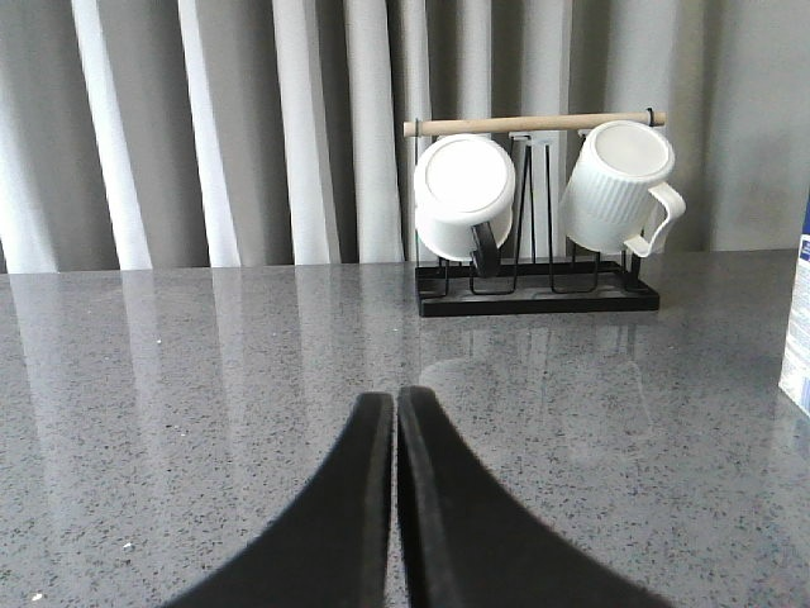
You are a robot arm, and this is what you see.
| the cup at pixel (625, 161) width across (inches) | 3.8 |
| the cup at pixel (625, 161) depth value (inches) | 20.9 |
